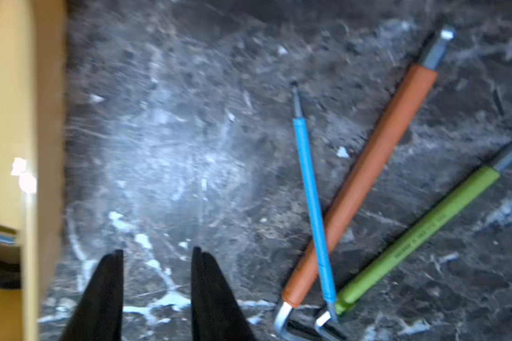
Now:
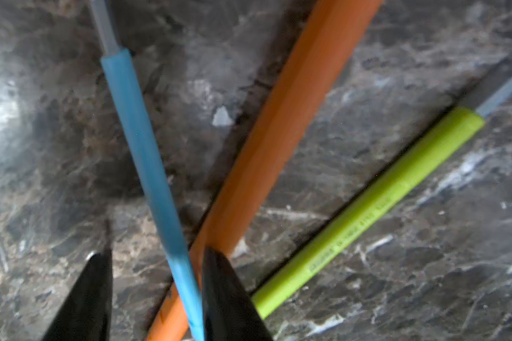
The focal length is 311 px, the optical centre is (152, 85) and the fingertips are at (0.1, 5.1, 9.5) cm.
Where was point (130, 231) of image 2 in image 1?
[286, 209]
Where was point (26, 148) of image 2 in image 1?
[250, 153]
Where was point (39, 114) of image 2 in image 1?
[260, 139]
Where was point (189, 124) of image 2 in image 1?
[325, 153]
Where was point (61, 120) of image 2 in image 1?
[267, 142]
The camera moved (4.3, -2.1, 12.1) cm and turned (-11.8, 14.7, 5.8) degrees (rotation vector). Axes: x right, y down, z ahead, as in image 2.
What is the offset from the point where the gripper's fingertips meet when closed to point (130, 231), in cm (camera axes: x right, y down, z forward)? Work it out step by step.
Match in image 1: (286, 209)
Lens distortion: small, but non-square pixels can throw off triangulation
Depth ≈ 10.0 cm
Right of the camera ≈ -0.7 cm
Down from the camera ≈ 4.4 cm
Offset = (right, down, depth) - fingertips = (-0.7, 4.4, 10.0) - (0.1, 5.1, 9.5) = (-0.8, -0.7, 0.5) cm
Between the fingers? maybe
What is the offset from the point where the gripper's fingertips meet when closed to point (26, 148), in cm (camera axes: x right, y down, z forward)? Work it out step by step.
Match in image 1: (250, 153)
Lens distortion: small
With the camera's turn undone = (250, 153) rotated by (11.8, -14.7, -5.8) degrees = (169, 80)
Disparity in x = 169 - 26 = 143 px
Pixels from centre = 169 - 152 = 17 px
Depth = (focal length × move right - pixels from centre × move ahead) / disparity = (311 × 4.3 - 17 × 12.1) / 143 = (1337.3 - 205.7) / 143 = 1131.6 / 143 = 7.9 cm
Right of the camera = (x - centre x) × depth / focal length = (26 - 152) × 7.9 / 311 = -3.2 cm
Down from the camera = (y - centre y) × depth / focal length = (148 - 85) × 7.9 / 311 = 1.6 cm
Offset = (right, down, depth) - fingertips = (-3.2, 1.6, 7.9) - (0.1, 5.1, 9.5) = (-3.3, -3.5, -1.6) cm
Between the fingers? no
